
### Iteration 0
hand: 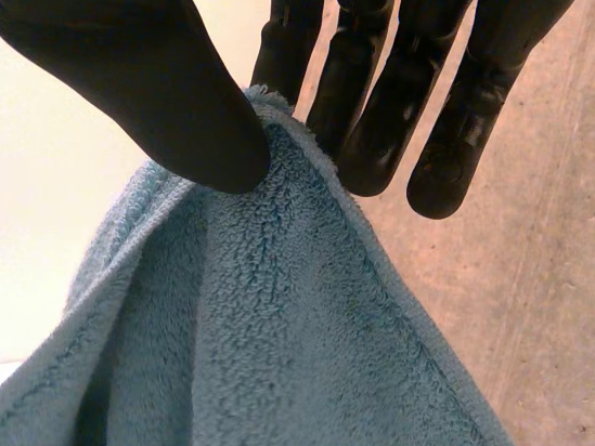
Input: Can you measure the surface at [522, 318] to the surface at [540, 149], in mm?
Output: 231mm

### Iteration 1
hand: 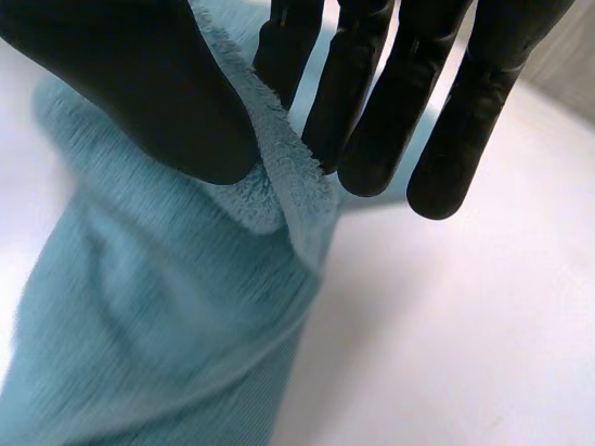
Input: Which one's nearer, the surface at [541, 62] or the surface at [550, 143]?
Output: the surface at [550, 143]
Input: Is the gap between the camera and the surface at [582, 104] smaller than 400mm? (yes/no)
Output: no

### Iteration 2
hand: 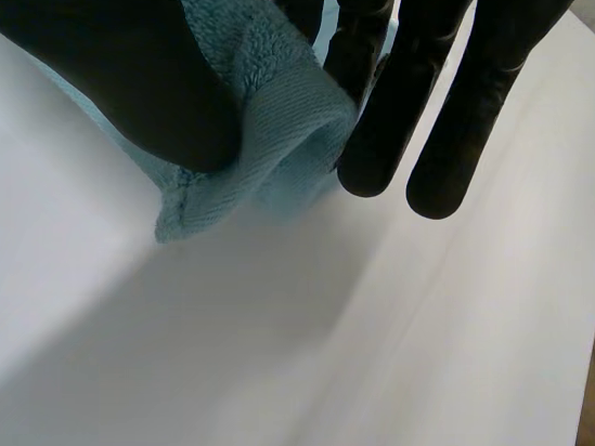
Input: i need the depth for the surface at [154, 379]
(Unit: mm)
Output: 174mm
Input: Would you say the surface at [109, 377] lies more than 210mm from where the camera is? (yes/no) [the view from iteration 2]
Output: no
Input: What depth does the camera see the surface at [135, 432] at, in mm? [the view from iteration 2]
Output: 166mm
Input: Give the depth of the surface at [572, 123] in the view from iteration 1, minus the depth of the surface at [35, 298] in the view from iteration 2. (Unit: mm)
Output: 376mm
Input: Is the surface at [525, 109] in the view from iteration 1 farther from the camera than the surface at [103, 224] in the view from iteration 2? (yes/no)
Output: yes
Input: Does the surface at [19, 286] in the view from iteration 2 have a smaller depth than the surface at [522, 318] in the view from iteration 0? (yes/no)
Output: yes
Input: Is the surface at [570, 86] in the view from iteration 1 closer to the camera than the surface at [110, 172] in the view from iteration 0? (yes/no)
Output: yes
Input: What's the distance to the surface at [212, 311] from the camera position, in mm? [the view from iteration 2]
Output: 192mm
